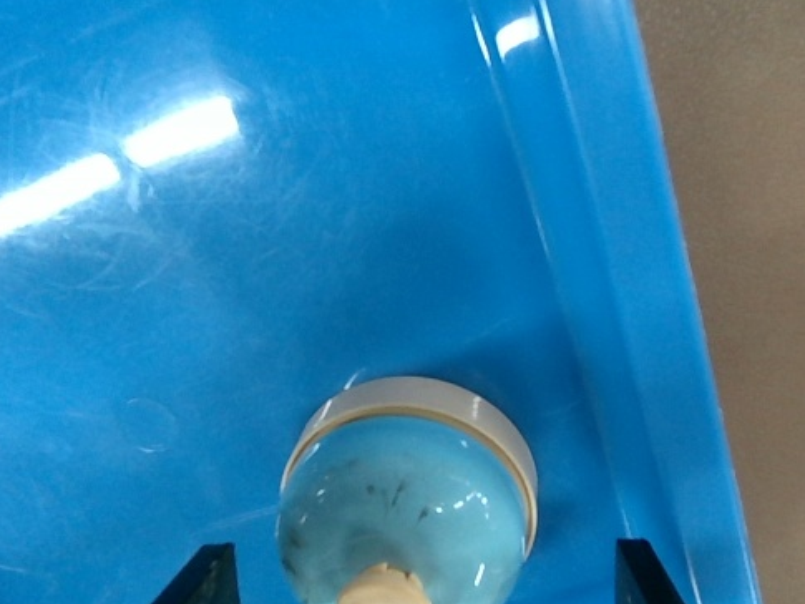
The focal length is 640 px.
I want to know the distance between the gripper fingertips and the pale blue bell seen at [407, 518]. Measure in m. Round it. 0.04 m.
